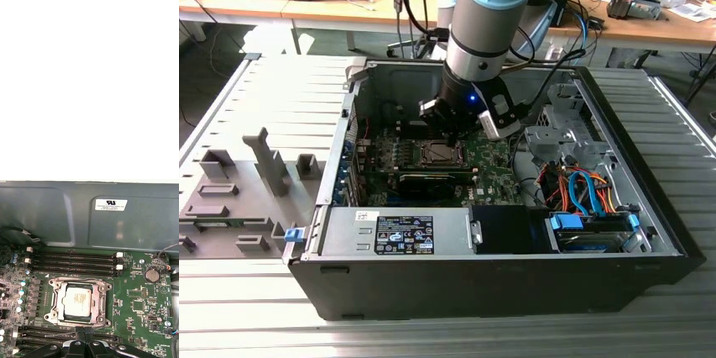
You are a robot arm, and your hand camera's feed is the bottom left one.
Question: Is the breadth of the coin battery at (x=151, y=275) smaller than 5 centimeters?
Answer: yes

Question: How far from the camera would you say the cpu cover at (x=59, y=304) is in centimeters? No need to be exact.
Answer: 23 centimeters

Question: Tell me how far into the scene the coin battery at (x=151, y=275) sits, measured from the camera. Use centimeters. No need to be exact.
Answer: 23 centimeters

